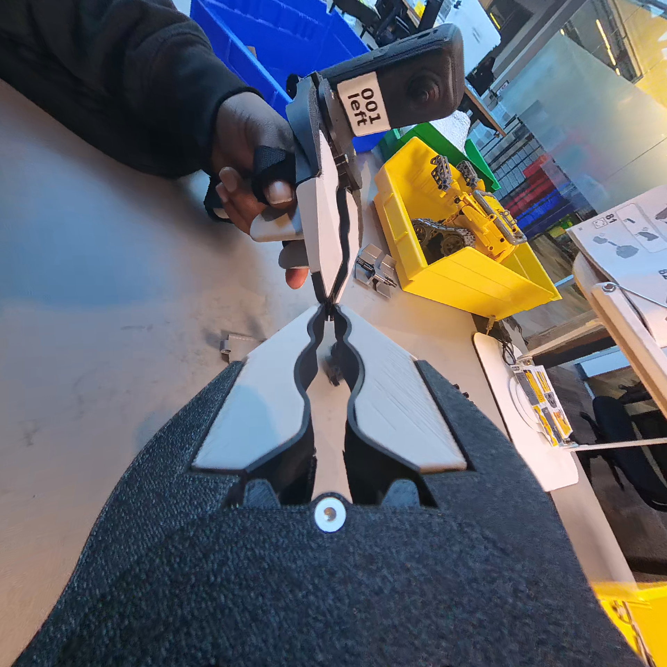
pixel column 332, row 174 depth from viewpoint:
169 millimetres.
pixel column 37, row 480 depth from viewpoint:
126 millimetres.
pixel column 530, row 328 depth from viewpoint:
2765 millimetres.
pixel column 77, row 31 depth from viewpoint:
196 millimetres.
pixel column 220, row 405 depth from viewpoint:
78 millimetres.
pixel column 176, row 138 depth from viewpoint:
244 millimetres.
